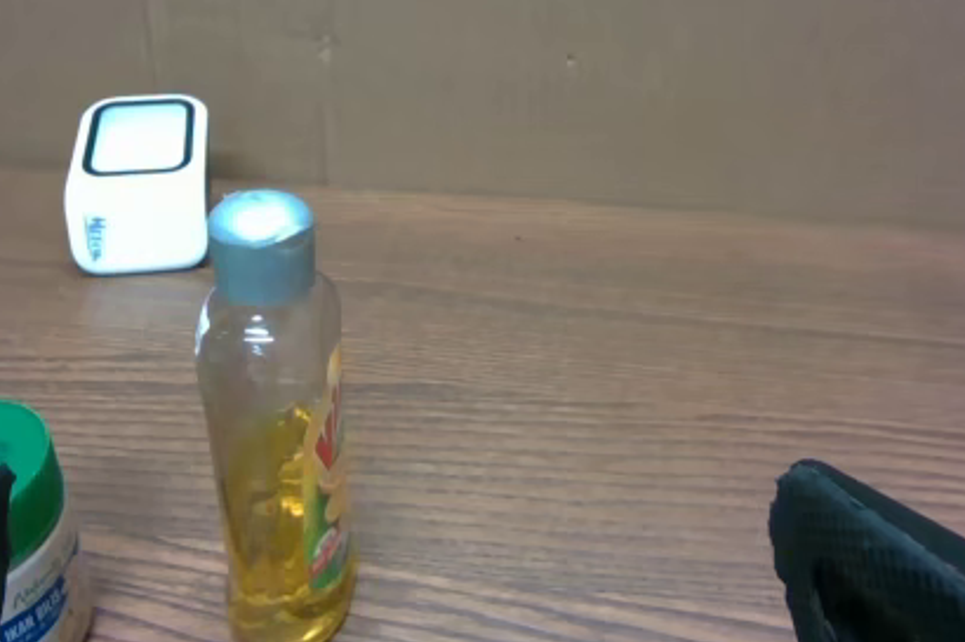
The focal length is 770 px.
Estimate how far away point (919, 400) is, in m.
0.400
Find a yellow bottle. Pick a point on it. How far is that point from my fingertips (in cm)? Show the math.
Where the fingertips would meet: at (408, 497), depth ~ 9.5 cm
Yellow bottle: at (267, 328), depth ~ 22.5 cm
Ahead = object depth - fingertip depth = 22.5 - 9.5 = 13.0 cm
Right of the fingertips ~ -4.2 cm
Down from the fingertips ~ -0.2 cm
Straight-line distance = sqrt(ahead**2 + right**2 + down**2) = sqrt(13.0**2 + (-4.2)**2 + (-0.2)**2) = 13.7 cm
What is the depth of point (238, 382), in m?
0.228
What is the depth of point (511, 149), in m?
0.619
